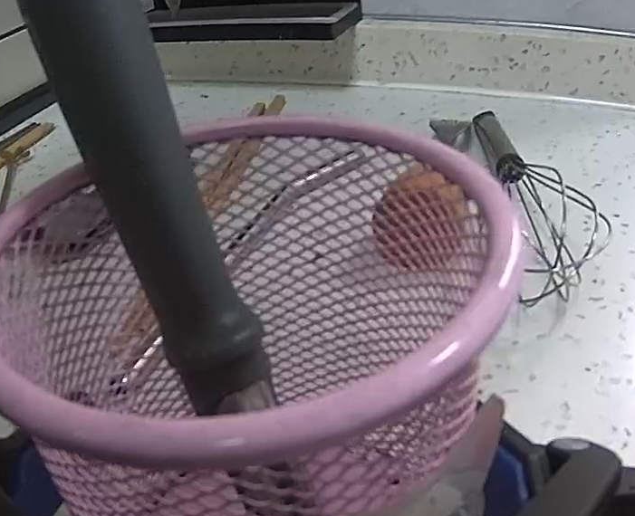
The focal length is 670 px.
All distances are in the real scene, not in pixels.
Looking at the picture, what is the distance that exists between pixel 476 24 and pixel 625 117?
104 millimetres

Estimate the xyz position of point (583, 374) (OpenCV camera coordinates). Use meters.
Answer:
(0.082, 0.036, 0.195)

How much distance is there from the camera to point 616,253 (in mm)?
246

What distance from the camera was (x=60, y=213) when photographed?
4.01 inches

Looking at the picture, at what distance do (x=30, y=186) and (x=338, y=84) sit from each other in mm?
200

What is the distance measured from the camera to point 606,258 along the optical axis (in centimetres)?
24.3

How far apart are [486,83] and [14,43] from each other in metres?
0.315

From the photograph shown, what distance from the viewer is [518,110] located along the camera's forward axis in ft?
1.208

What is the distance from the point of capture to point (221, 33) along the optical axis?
0.391 m

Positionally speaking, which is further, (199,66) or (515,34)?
(199,66)

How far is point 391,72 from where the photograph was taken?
41.0 cm

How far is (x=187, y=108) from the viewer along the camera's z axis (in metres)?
0.417

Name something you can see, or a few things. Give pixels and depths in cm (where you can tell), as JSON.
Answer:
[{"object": "whisk", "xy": [545, 215], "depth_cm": 27.0}, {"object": "dark-handled utensil", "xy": [129, 116]}, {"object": "pink mesh basket", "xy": [245, 440]}]

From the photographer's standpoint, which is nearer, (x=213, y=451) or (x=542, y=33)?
(x=213, y=451)

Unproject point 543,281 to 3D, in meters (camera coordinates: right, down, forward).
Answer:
(0.082, 0.008, 0.235)

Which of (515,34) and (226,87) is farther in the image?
(226,87)

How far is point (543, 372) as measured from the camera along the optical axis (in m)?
0.198

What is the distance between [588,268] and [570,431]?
3.26 inches
